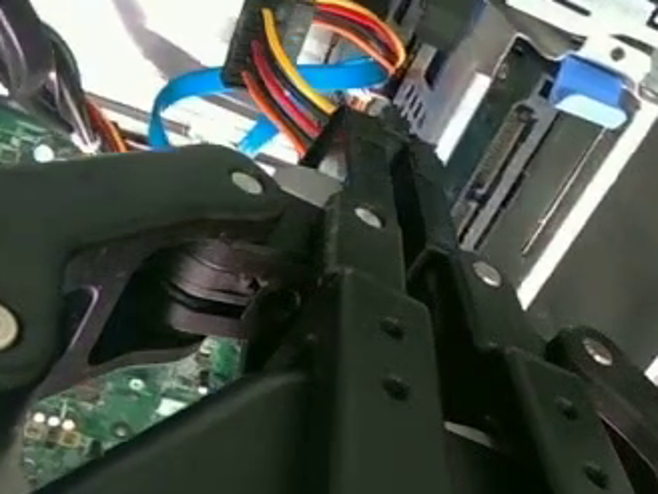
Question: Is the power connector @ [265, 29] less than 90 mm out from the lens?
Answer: No.

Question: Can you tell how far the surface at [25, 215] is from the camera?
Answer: Approx. 84 mm.

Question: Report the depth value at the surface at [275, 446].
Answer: Approx. 78 mm.

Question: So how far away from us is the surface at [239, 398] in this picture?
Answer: Approx. 81 mm.

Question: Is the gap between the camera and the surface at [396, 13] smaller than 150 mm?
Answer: No.

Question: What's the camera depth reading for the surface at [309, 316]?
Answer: Approx. 97 mm.

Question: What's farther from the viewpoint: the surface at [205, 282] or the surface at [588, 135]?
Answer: The surface at [588, 135].

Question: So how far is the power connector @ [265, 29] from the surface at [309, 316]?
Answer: Approx. 114 mm.

